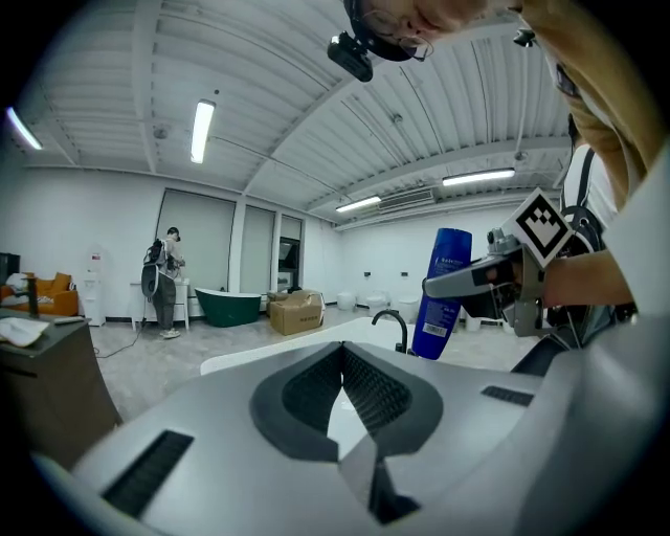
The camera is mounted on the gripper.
[request] Which object lies further away from the lens, the point at (375, 215) or the point at (315, 156)? Format: JSON
[reply] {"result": "point at (375, 215)"}
[request] How long would a straight line from the point at (453, 170) to the point at (308, 190) be (cm)? Format: JSON
[reply] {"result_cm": 297}
[request] i need the depth for the bottle
[cm] Format: JSON
[reply] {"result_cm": 17}
